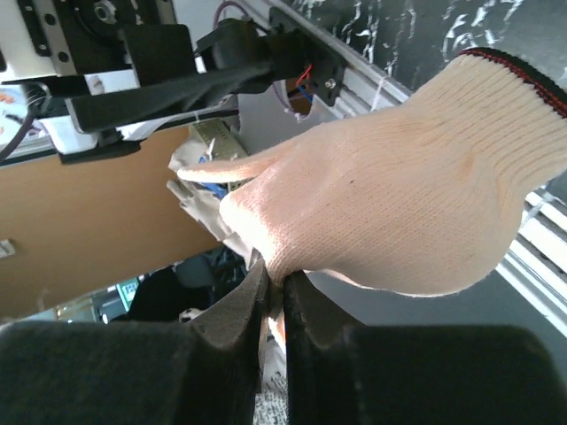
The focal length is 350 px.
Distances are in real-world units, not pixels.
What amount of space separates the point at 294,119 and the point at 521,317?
437mm

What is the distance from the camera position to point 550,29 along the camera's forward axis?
242 millimetres

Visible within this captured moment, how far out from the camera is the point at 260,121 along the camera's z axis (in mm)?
737

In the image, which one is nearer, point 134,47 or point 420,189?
point 420,189

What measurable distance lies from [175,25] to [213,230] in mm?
614

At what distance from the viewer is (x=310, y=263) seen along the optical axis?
0.121m

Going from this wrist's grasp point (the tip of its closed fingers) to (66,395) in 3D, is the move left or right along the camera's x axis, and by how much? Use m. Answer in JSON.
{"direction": "left", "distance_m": 0.016}

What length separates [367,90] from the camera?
1.397ft

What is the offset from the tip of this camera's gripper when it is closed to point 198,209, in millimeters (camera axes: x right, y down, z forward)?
(-208, -37, 700)

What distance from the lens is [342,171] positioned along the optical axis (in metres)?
0.129

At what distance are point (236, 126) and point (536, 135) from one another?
807 millimetres

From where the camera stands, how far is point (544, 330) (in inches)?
12.48

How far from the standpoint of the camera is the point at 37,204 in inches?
35.43

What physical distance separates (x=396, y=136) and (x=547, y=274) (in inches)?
10.24

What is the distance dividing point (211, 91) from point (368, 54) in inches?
9.66

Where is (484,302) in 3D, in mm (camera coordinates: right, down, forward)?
(213, 92, 367)

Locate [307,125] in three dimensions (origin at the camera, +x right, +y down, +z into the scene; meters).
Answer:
(0.039, -0.150, 0.572)

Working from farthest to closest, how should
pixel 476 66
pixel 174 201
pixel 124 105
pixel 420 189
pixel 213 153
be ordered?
pixel 174 201, pixel 213 153, pixel 124 105, pixel 476 66, pixel 420 189

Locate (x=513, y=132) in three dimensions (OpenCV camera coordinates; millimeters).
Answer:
(89, -33, 133)

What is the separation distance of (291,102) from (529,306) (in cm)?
44.7

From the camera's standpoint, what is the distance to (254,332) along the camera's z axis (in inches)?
2.72

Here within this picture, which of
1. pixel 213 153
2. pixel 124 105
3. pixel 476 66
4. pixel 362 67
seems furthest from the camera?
pixel 213 153

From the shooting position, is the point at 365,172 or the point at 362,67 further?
the point at 362,67

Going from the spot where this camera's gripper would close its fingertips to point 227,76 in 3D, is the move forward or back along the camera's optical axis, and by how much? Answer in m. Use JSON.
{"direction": "forward", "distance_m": 0.067}

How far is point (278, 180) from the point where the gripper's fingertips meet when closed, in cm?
3.6

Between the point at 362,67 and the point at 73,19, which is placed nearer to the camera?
the point at 73,19

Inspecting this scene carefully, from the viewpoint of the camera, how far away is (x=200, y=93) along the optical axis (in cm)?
22.8
